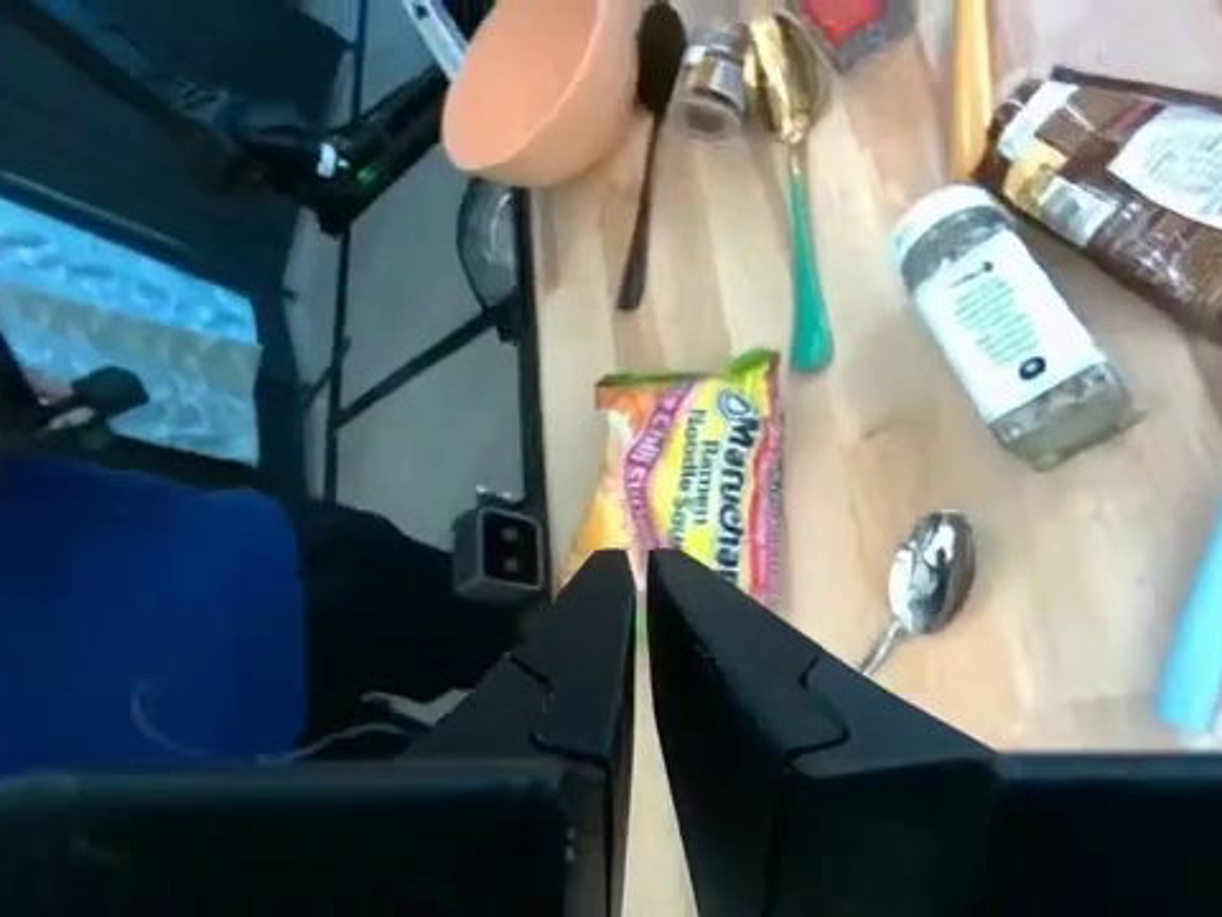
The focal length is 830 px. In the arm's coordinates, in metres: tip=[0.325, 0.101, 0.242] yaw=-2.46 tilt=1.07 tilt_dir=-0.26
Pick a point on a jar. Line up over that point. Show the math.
Jar: at (1045, 385)
Going straight down, the gripper lands at: (1166, 728)
Gap right in the image ≈ 0.001 m
Gap up in the image ≈ 0.109 m
Image right, in the arm's axes = (cos(yaw), sin(yaw)) = (cos(-2.46), sin(-2.46)) = (-0.777, -0.630)
Image up, in the arm's axes = (-sin(yaw), cos(yaw)) = (0.630, -0.777)
Move = gap right * image right + gap up * image up = 0.001 * (-0.777, -0.630) + 0.109 * (0.630, -0.777) = (0.068, -0.085) m
Goal = tip + move = (0.325, 0.101) + (0.068, -0.085) = (0.393, 0.016) m
Length of the move = sqrt(0.068^2 + (-0.085)^2) = 0.109 m
Already lined up (within 0.02 m)? 0.109 >= 0.02, so no
